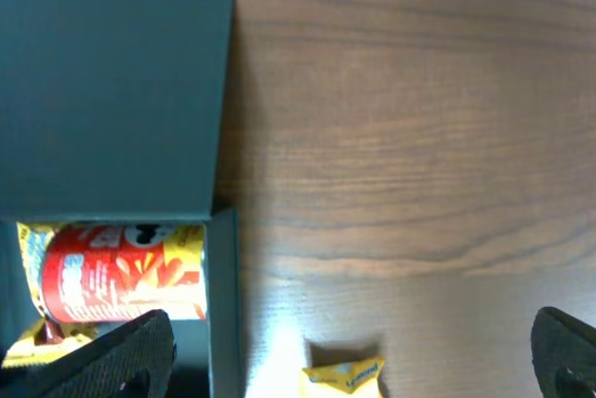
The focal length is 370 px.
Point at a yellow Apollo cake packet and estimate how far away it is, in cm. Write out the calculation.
Location: (339, 386)
Endpoints: (299, 388), (378, 382)
Apparent size = sqrt((378 - 299)**2 + (388 - 382)**2) = 79 px
True size ~ 6.4 cm
Distance from the camera = focal length * true size / apparent size = 370 * 6.4 / 79 = 30.0 cm
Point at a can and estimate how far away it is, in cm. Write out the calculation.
Location: (123, 269)
Endpoints: (40, 273), (203, 270)
Apparent size = sqrt((203 - 40)**2 + (273 - 270)**2) = 163 px
True size ~ 9.8 cm
Distance from the camera = focal length * true size / apparent size = 370 * 9.8 / 163 = 22.2 cm
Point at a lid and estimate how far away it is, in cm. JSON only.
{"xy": [105, 70], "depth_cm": 24.6}
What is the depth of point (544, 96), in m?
0.313
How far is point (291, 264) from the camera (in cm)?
31.0
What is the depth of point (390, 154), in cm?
30.7
